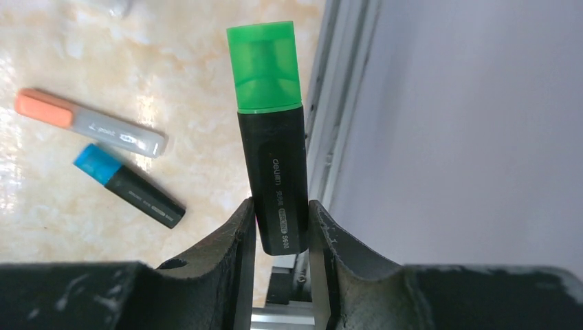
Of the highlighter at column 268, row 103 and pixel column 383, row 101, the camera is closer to the highlighter at column 268, row 103.
